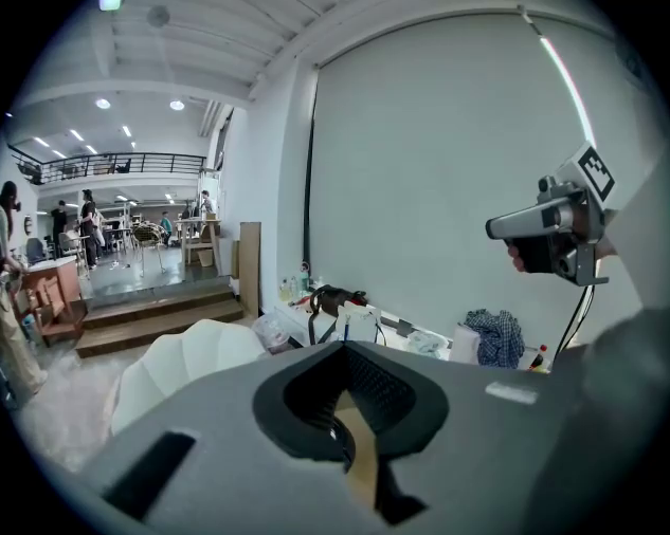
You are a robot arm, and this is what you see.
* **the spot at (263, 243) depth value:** 134 centimetres
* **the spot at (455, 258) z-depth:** 64 centimetres
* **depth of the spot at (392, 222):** 83 centimetres
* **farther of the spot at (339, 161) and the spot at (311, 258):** the spot at (311, 258)
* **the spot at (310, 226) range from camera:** 128 centimetres
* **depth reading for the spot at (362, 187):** 92 centimetres
